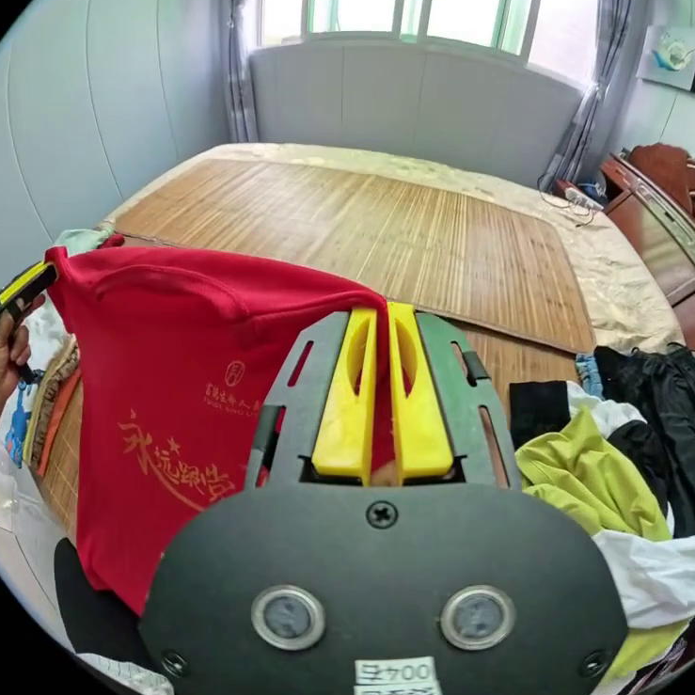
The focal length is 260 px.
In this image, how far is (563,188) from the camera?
979mm

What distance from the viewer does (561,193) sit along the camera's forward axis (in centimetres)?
99.4

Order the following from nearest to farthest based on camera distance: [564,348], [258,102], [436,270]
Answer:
[564,348]
[436,270]
[258,102]

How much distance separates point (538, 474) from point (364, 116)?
84.67 inches

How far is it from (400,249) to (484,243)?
28.2cm

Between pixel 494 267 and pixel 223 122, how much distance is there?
8.106 feet

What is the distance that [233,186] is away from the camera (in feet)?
3.024

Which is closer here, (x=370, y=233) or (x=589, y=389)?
(x=589, y=389)

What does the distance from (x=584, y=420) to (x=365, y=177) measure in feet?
3.569

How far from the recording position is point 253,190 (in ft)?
2.926

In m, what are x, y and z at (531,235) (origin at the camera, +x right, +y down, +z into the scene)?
(0.648, -0.391, 0.726)

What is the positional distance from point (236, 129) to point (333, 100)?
2.961 feet

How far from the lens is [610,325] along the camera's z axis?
1.609ft

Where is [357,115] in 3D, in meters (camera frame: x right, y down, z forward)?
(0.007, -1.640, 1.426)

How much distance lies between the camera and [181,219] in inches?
31.58

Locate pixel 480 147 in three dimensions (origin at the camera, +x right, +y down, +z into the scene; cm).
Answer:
(87.3, -137.5, 131.7)

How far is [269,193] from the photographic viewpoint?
2.859ft

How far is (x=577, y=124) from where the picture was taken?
85.0cm

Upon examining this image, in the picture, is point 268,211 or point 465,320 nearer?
point 465,320

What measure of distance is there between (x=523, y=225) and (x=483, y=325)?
58.0 cm

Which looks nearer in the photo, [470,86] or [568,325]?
[568,325]

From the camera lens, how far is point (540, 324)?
1.708 feet

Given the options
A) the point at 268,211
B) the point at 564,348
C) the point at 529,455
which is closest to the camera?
the point at 529,455
